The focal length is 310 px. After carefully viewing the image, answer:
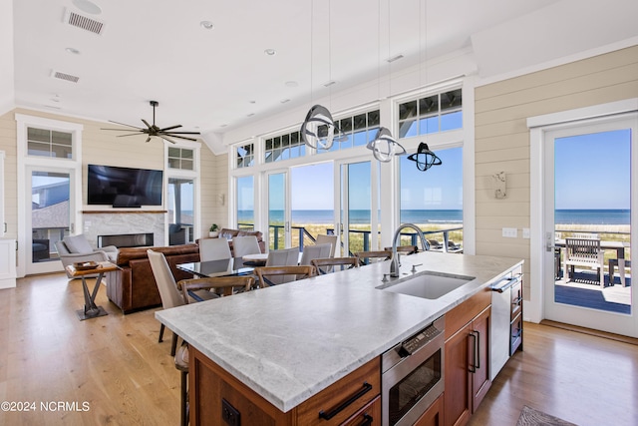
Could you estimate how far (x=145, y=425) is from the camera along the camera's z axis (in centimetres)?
208

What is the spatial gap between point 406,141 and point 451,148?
71cm

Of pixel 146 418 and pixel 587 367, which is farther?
pixel 587 367

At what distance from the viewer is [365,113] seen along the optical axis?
577cm

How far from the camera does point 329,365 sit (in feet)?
3.28

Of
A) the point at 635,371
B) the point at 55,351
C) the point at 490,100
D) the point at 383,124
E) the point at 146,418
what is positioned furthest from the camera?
the point at 383,124

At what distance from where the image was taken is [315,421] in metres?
0.92

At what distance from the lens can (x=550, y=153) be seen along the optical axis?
3.81m

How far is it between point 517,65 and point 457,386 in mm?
3872

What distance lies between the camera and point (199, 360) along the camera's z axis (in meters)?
1.27

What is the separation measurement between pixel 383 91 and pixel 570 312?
4031 millimetres

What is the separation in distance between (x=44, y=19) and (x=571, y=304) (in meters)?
6.91

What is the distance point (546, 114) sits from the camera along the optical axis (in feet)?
12.2

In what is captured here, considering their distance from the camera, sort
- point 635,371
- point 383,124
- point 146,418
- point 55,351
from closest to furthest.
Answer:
point 146,418, point 635,371, point 55,351, point 383,124

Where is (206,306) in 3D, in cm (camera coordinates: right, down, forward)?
(-59, 49, 164)

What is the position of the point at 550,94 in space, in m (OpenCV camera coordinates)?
(2.73, -1.40, 3.69)

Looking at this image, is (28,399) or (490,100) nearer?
(28,399)

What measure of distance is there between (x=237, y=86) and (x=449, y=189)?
3973mm

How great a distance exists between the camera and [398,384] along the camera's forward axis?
1.27 meters

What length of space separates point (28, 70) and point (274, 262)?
5.01 m

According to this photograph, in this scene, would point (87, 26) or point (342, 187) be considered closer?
point (87, 26)

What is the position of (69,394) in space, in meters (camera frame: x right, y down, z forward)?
(-1.93, 1.40, 2.42)

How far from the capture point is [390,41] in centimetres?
405
